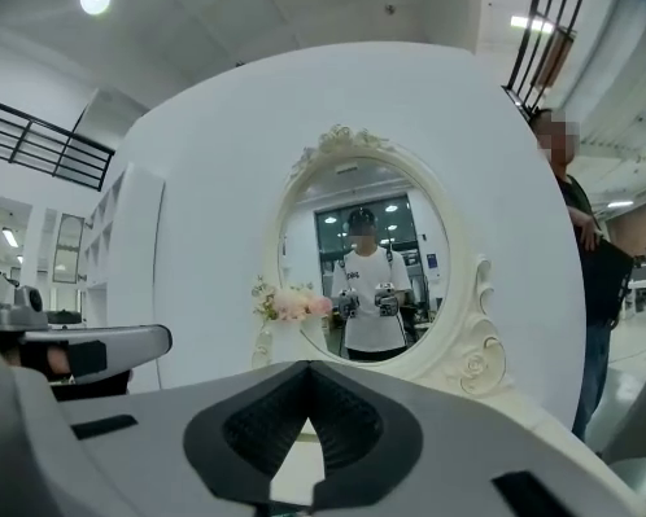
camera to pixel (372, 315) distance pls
47.1 cm.
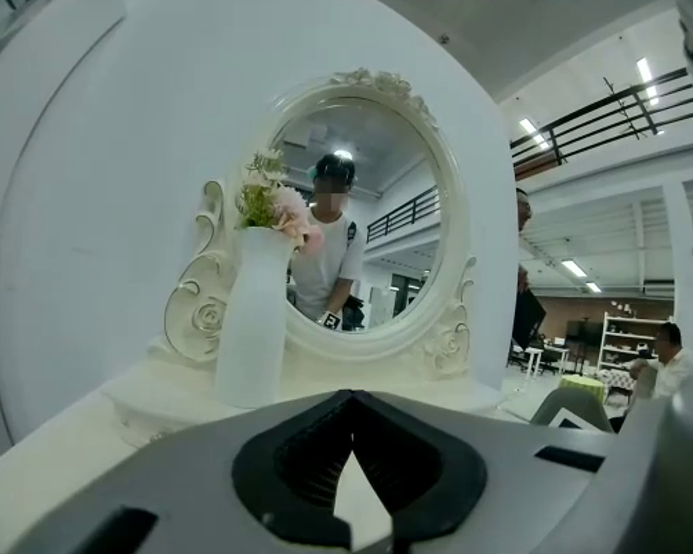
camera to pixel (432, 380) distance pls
43.7 cm.
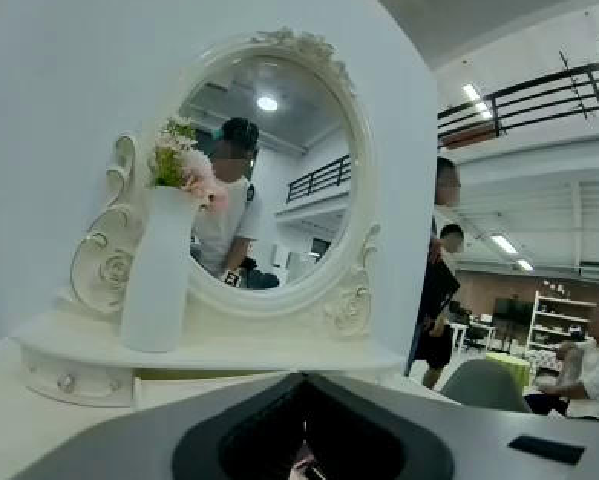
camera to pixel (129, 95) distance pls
33.6 cm.
